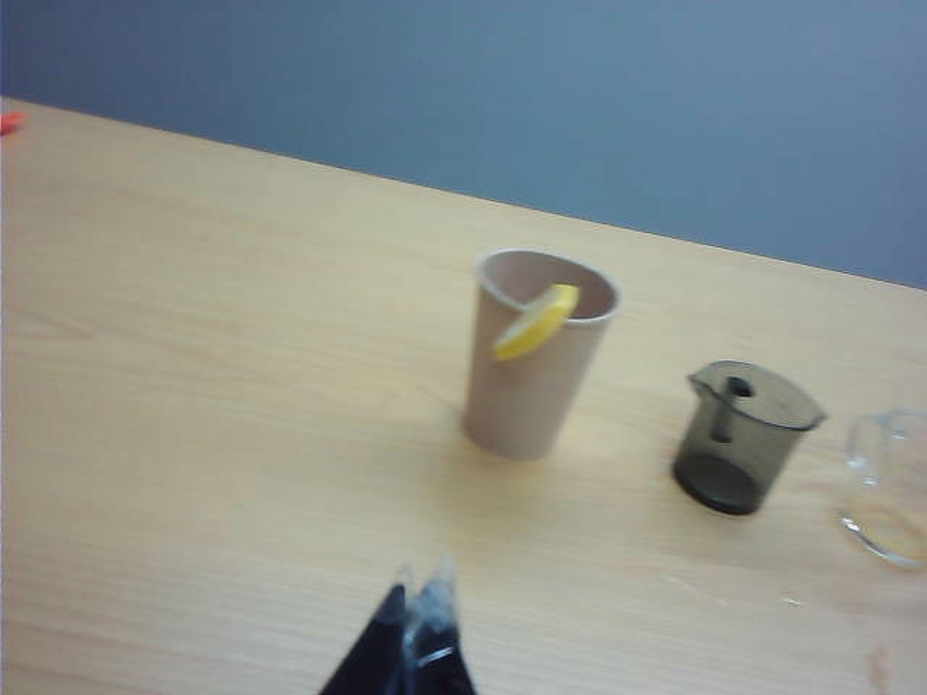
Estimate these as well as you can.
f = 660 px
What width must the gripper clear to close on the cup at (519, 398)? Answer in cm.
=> Approximately 5.8 cm.
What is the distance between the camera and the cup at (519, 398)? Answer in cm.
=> That's 32.2 cm.
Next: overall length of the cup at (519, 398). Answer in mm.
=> Probably 109 mm.
